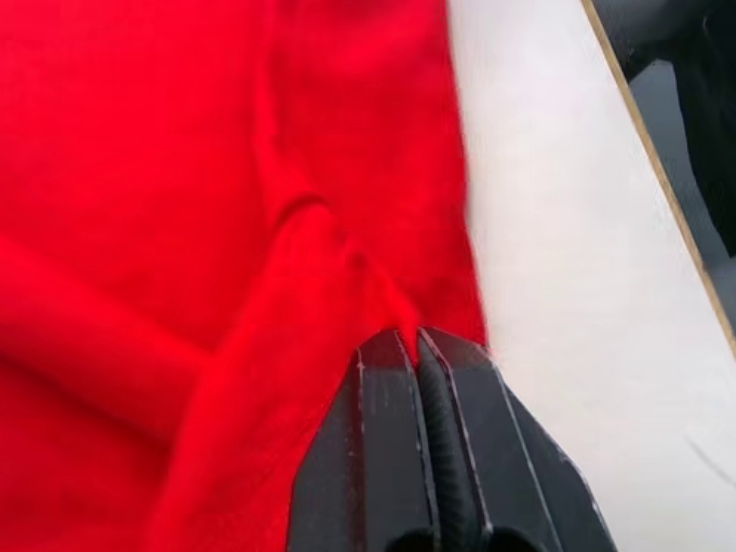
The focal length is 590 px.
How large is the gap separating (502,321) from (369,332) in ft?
0.122

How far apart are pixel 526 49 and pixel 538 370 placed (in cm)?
9.3

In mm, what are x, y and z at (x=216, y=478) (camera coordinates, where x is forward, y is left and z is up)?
(92, 25, -33)

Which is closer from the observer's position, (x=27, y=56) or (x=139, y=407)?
(x=139, y=407)

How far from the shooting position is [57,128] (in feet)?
0.498

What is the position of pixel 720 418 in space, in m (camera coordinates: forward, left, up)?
(0.125, -0.075, -0.030)

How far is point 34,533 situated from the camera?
101mm

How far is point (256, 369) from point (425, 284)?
0.039m

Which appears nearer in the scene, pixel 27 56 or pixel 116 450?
pixel 116 450

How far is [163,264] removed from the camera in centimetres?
12.7

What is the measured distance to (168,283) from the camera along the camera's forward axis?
12.4 centimetres

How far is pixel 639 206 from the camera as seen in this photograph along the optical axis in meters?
0.146

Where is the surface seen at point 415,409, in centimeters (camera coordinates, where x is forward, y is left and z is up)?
(6.9, -0.6, -1.6)

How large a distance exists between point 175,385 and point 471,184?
0.084 metres

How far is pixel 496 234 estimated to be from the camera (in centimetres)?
13.9

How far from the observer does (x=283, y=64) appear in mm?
152

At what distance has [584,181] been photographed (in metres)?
0.149

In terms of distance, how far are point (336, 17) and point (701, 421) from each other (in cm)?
13.4

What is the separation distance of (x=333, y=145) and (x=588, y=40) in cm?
8.6

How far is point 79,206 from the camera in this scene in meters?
0.138
